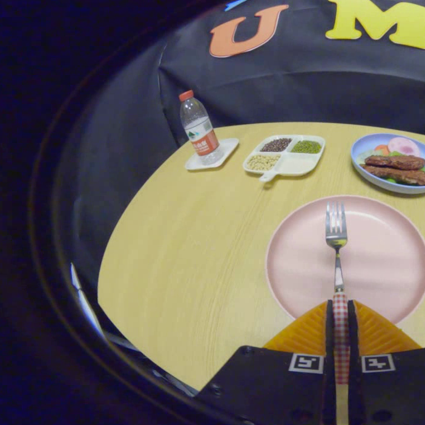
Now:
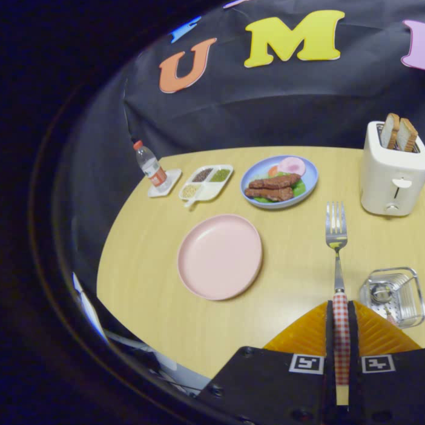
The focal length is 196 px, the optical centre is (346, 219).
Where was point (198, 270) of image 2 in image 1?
[306, 286]
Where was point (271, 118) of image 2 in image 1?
[357, 95]
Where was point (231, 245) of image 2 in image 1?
[365, 243]
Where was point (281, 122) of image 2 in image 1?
[368, 101]
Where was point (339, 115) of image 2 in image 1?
out of view
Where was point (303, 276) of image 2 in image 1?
out of view
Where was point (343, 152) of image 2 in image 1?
out of view
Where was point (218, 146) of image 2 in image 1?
[280, 121]
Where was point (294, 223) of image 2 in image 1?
out of view
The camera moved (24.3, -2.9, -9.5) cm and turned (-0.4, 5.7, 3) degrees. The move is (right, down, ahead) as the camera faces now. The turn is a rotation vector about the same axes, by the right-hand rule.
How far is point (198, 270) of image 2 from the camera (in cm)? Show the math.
Same point in image 1: (306, 286)
Lens distortion: too large to triangulate
Estimated depth ≈ 30.2 cm
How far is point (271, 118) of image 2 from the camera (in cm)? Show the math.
Same point in image 1: (357, 95)
Lens distortion: too large to triangulate
Estimated depth ≈ 60.2 cm
